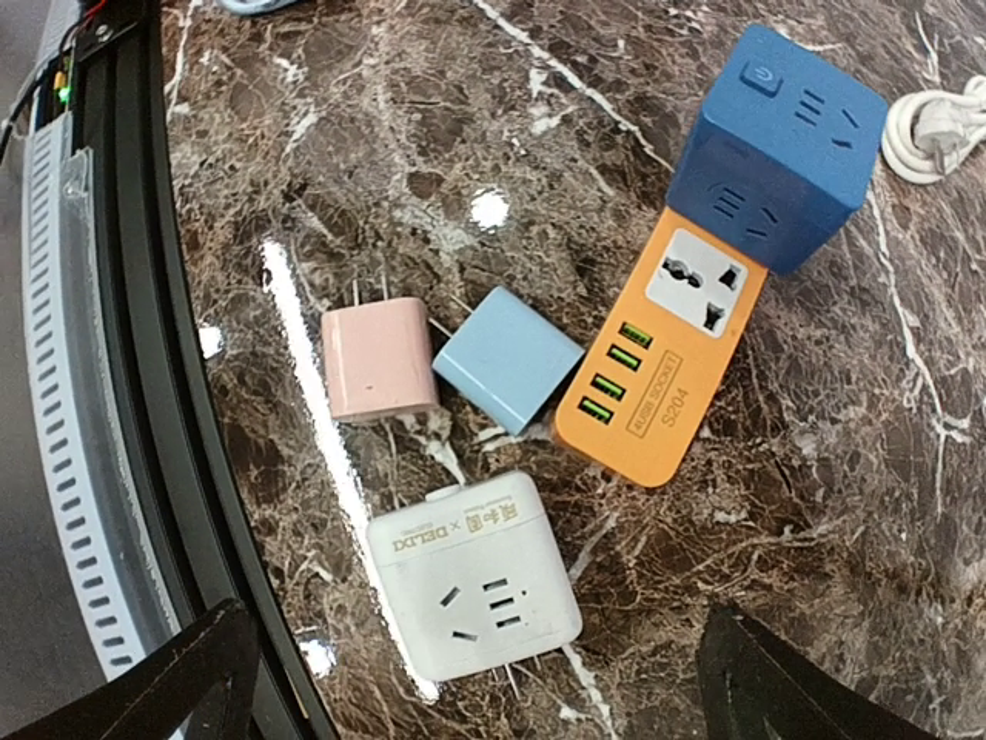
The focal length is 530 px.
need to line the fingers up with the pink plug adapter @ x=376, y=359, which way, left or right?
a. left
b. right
a
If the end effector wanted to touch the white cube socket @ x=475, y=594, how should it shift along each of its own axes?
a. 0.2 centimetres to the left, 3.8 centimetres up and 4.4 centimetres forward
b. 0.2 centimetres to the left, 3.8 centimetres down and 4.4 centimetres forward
b
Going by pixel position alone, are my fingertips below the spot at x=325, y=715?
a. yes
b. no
b
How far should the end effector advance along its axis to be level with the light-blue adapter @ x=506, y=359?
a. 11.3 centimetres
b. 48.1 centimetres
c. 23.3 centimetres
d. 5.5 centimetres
a
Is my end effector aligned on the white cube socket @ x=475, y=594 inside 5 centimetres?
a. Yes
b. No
a
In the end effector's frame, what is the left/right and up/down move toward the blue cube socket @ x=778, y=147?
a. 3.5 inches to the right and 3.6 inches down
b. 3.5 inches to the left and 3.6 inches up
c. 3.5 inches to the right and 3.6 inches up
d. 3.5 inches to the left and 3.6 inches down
c
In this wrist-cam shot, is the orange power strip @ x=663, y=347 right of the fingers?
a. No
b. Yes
b
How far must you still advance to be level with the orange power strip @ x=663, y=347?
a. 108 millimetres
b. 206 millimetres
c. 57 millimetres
a
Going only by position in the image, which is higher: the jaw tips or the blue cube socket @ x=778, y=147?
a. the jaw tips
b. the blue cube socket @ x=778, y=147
b
